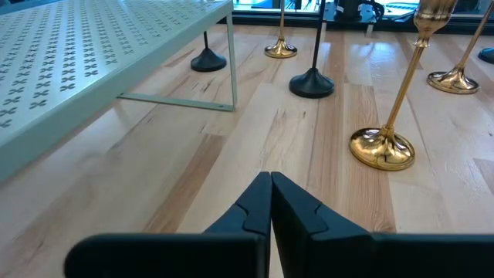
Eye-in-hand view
how far is the gold candlestick at (381, 147) in front of gripper along the direction its pointing
Report lengths in millimeters. No need to be exact. Write numbers in words. -> One hundred fifty-four millimetres.
how much do we shift the wrist sideways to center the fingers on the gold candlestick at (381, 147)
Report lengths in millimeters. No need to be exact. Write numbers in words. -> Right by one hundred thirty-three millimetres.
